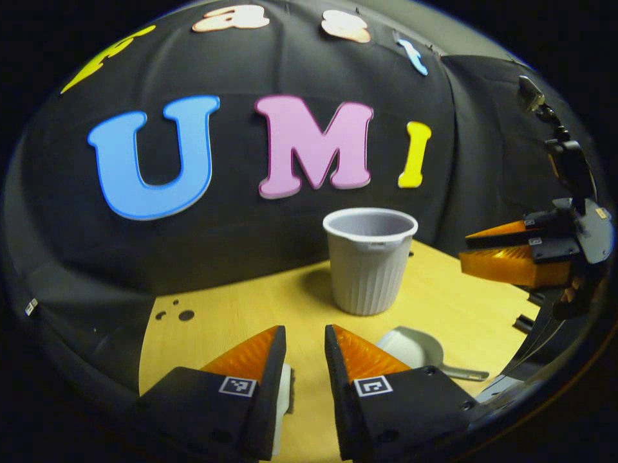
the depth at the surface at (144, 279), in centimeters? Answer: 37.4 cm or so.
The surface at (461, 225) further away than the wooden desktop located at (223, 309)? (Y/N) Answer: Y.
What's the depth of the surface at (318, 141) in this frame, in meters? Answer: 0.423 m, roughly.
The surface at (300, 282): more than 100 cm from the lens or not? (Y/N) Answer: N.
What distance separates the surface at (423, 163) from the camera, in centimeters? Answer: The camera is 60.7 cm from the surface at (423, 163).
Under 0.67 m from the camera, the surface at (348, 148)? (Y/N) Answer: Y.
